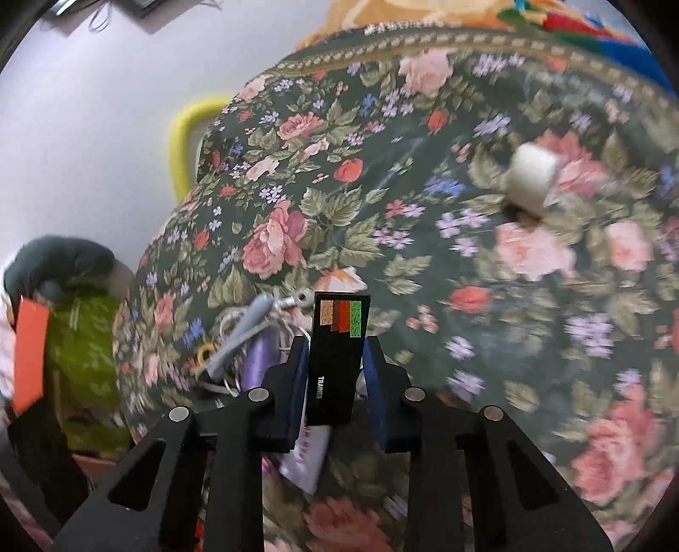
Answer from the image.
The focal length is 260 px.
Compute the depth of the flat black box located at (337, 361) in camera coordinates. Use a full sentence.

The camera depth at the flat black box located at (337, 361) is 11.5 cm.

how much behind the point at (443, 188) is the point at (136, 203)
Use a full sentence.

The camera's distance to the point at (136, 203) is greater than its distance to the point at (443, 188) by 56.2 cm.

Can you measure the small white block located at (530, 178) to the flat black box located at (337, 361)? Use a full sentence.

Going straight from the small white block located at (530, 178) to the flat black box located at (337, 361) covers 13.4 cm.

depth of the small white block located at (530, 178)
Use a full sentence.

The depth of the small white block located at (530, 178) is 9.8 cm.

